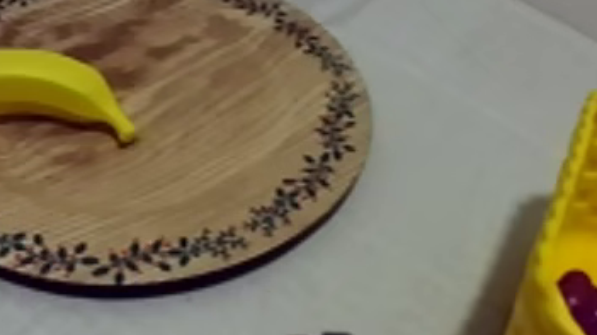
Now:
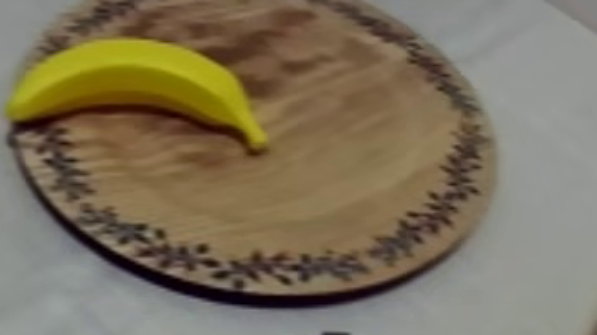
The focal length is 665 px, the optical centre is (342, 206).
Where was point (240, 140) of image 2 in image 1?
[111, 134]
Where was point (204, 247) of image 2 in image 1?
[83, 246]
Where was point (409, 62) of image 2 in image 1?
[275, 30]
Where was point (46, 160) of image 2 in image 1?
out of view
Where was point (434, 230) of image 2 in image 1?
[311, 193]
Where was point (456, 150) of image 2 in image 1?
[329, 110]
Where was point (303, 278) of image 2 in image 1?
[183, 261]
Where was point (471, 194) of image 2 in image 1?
[347, 152]
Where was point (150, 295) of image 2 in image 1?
[36, 302]
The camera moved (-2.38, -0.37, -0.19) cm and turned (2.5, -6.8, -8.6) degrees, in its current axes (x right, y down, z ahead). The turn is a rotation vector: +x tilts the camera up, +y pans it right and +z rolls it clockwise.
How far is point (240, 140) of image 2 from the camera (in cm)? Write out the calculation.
Same point in image 1: (111, 134)
Lens distortion: too large to triangulate
Estimated depth ≈ 37.8 cm
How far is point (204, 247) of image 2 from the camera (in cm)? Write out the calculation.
Same point in image 1: (83, 246)
Lens distortion: too large to triangulate
Estimated depth ≈ 31.4 cm
